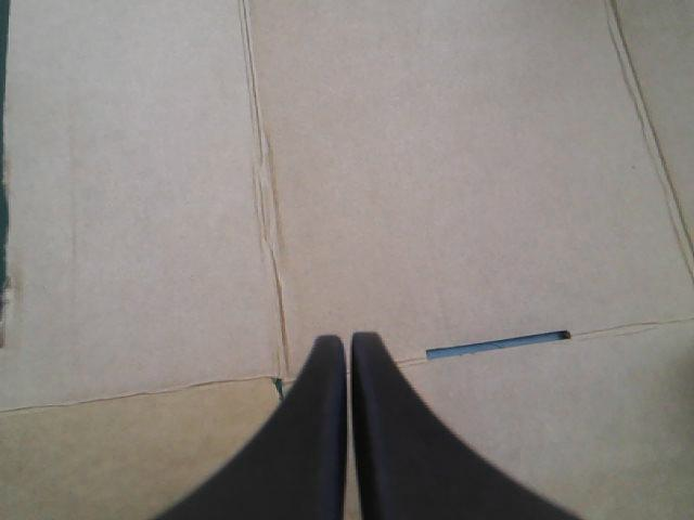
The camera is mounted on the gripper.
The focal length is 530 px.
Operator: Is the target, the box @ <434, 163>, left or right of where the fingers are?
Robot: Going by the photo, right.
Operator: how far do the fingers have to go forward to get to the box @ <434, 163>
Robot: I'd say 14.8 cm.
